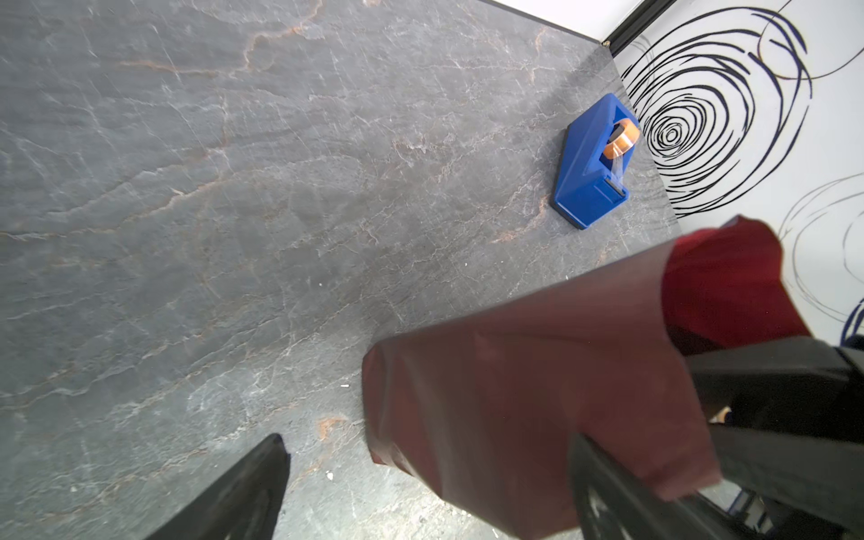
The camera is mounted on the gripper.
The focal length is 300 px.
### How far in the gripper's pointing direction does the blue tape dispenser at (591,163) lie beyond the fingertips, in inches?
12.1 inches.

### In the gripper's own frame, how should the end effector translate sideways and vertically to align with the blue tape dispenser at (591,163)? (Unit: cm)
Right 19.1 centimeters / up 3.6 centimeters.

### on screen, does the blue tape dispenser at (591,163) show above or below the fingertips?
Above.

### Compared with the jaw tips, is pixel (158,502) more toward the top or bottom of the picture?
Bottom.

